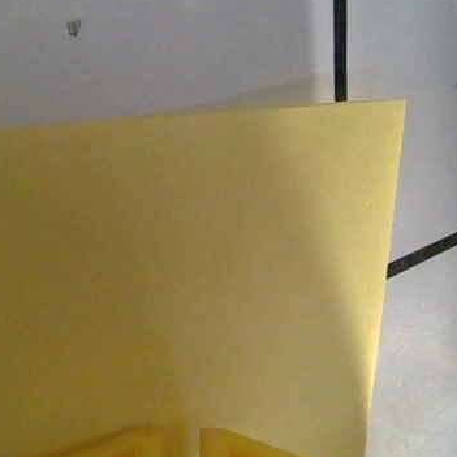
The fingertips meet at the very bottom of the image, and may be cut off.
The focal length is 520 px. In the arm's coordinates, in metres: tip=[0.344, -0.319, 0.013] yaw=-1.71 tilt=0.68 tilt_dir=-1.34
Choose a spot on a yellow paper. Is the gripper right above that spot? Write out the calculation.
Yellow paper: at (60, 287)
Spot straight below the gripper: (174, 447)
Offset right in the picture ≈ -0.021 m
Offset up in the picture ≈ 0.034 m
Picture right, in the arm's axes = (cos(yaw), sin(yaw)) = (cos(-1.71), sin(-1.71)) = (-0.139, -0.990)
Picture up, in the arm's axes = (-sin(yaw), cos(yaw)) = (0.990, -0.139)
Move = offset right × picture right + offset up × picture up = -0.021 × (-0.139, -0.990) + 0.034 × (0.990, -0.139) = (0.037, 0.016) m
Goal = tip + move = (0.344, -0.319) + (0.037, 0.016) = (0.381, -0.303) m
Length of the move = √(0.037² + 0.016²) = 0.040 m
Lined up (within 0.02 m)? 0.040 ≥ 0.02, so no
